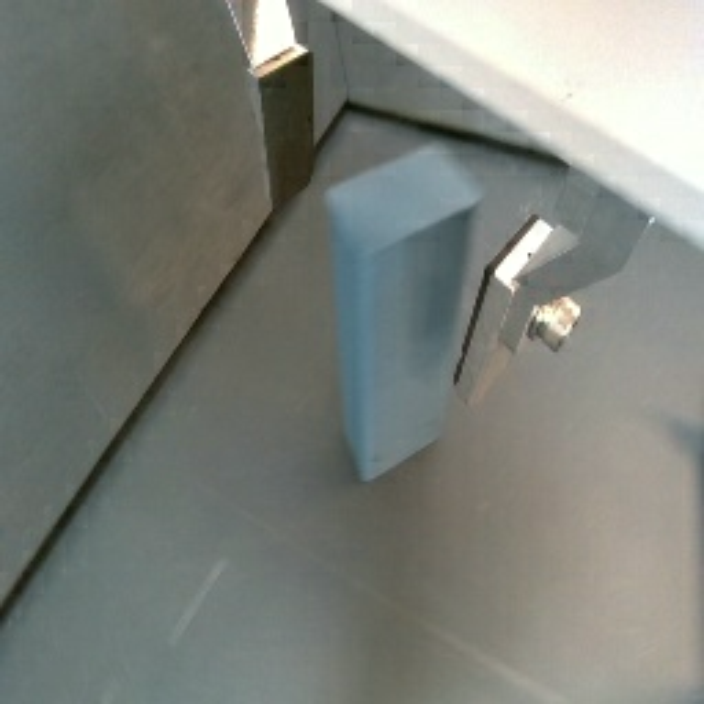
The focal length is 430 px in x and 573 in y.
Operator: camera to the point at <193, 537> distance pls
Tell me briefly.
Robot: Looks like 18.5 cm.
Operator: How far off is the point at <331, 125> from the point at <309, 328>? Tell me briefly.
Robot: Estimated: 16.2 cm.
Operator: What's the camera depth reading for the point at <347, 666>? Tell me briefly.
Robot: Estimated at 15.8 cm.
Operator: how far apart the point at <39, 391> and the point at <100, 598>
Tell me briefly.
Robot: Estimated: 7.1 cm.
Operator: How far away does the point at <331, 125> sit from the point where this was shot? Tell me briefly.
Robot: I'd estimate 34.0 cm.
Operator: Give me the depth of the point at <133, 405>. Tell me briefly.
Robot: 20.9 cm from the camera.
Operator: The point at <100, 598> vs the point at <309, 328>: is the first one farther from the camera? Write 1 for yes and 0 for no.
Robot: 0
